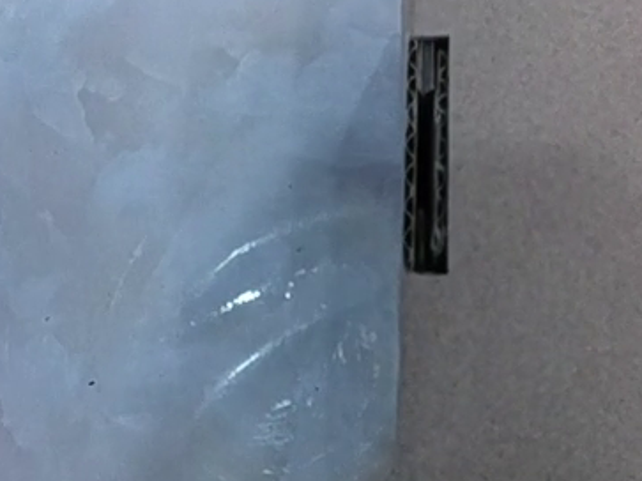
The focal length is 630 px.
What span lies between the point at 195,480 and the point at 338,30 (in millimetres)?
103

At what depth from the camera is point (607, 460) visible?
6.9 cm

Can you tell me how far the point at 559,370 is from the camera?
0.233 feet

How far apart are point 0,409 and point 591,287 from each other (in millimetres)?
129

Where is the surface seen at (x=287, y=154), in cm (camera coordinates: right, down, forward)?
(-0.7, -1.8, 13.4)

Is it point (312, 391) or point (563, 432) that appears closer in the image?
point (563, 432)

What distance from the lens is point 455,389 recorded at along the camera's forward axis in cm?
7.3

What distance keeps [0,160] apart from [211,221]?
0.060m

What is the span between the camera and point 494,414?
0.234 feet

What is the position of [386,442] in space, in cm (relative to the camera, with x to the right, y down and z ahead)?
(1.3, 4.1, 12.1)

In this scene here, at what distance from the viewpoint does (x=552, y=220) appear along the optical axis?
0.243 ft

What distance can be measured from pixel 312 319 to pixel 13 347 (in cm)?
7.2

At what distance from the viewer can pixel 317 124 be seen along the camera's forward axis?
0.134 metres

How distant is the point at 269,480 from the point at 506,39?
0.313 ft

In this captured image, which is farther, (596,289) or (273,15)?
(273,15)

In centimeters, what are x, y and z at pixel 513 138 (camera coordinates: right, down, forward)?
(2.4, -1.3, 7.6)

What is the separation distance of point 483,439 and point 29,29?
148 millimetres

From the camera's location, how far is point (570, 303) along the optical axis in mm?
72

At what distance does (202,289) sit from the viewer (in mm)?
131

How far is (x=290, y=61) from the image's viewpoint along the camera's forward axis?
0.451 feet

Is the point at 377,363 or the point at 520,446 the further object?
the point at 377,363
